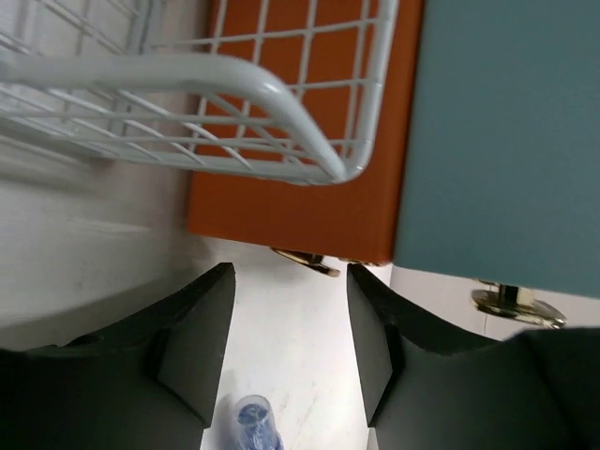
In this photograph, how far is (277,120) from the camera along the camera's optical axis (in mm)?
46

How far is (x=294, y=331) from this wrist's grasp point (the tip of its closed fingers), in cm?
10.7

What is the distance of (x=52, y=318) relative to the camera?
0.094 m

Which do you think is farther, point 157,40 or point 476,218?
point 157,40

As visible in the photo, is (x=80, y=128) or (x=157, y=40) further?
(x=157, y=40)

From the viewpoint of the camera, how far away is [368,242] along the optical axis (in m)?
0.101

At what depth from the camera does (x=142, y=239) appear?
11.8 cm

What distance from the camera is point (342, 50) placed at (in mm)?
104

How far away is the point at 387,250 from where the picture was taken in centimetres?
10.1

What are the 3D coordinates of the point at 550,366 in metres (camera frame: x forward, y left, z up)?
(0.033, -0.022, -0.012)

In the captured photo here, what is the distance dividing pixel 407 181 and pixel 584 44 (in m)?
0.048

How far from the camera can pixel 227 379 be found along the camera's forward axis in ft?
0.573

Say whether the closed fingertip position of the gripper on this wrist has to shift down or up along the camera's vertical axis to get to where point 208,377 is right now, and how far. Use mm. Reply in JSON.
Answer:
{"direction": "down", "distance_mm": 28}

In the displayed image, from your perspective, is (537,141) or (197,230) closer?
(537,141)

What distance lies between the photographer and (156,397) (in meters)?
0.072

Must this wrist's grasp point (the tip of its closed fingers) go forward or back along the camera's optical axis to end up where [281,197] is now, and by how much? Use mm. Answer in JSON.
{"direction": "back", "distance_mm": 37}

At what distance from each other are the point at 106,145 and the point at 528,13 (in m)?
0.105

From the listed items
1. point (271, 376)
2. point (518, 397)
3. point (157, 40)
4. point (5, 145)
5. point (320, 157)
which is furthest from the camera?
point (271, 376)

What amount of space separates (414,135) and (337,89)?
0.087 feet

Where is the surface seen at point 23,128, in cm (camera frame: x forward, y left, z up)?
(8.4, 6.4, 2.3)

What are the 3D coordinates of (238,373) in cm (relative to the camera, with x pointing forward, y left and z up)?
(18.4, 3.2, -7.2)

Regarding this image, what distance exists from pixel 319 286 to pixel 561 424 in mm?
248

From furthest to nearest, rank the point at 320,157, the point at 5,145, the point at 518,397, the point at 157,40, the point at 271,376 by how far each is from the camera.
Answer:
1. the point at 271,376
2. the point at 157,40
3. the point at 5,145
4. the point at 320,157
5. the point at 518,397

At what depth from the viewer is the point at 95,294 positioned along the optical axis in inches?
4.14

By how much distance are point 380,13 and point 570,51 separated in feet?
0.144

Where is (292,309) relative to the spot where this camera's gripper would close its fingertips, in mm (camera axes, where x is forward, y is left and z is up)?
(87, 1, -35)

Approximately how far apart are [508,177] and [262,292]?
0.139 m
